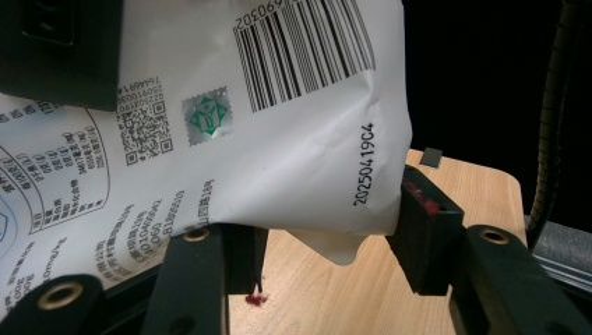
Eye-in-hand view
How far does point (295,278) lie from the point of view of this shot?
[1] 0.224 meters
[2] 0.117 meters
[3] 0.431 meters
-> 1
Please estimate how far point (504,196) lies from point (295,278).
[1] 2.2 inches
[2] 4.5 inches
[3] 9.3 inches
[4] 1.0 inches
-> 3
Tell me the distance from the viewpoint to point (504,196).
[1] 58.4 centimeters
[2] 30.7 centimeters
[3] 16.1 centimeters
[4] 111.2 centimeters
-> 2
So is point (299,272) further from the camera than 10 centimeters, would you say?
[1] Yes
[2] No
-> 1
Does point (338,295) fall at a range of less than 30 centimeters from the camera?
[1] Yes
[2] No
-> 1
